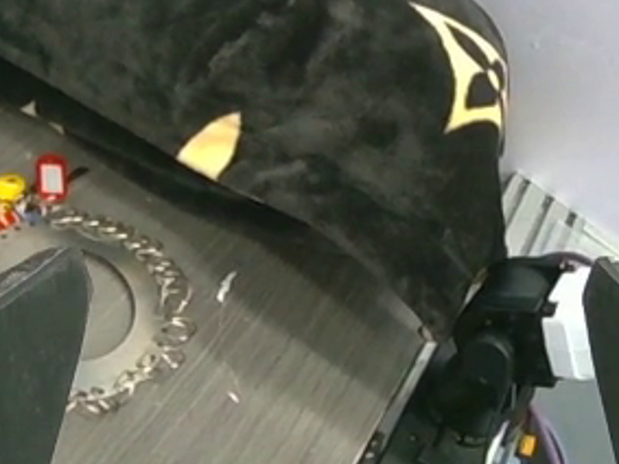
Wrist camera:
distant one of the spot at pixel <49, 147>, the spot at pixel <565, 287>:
The spot at pixel <49, 147>.
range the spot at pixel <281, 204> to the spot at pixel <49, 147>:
21.6 centimeters.
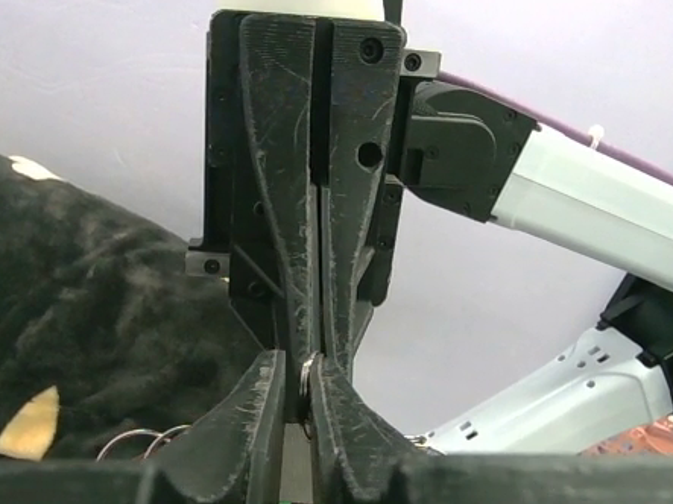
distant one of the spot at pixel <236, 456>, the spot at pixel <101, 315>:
The spot at pixel <101, 315>.
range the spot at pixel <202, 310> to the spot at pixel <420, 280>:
33.6 centimeters.
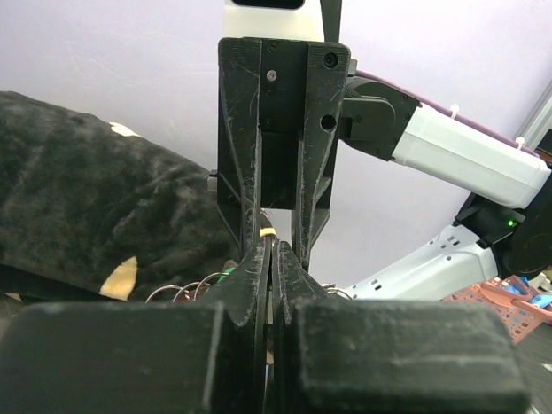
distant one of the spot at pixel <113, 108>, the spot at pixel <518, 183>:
The spot at pixel <113, 108>.
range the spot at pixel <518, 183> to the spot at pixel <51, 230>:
49.0 centimeters.
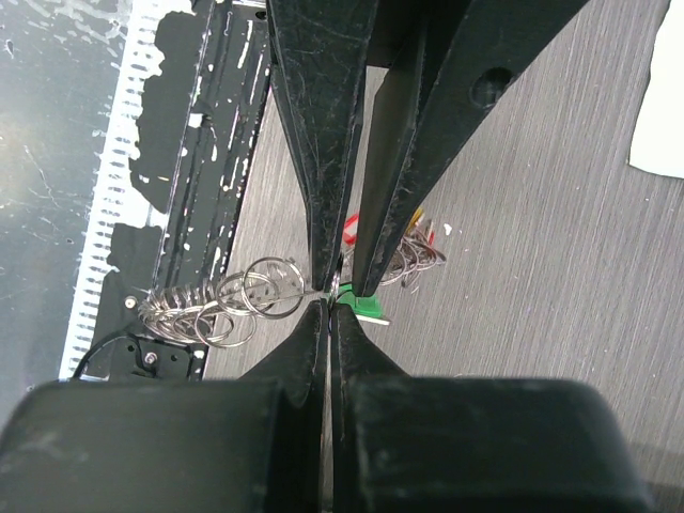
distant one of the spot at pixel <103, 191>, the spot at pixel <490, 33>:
The spot at pixel <103, 191>.
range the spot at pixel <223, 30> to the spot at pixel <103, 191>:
18.0 centimeters.
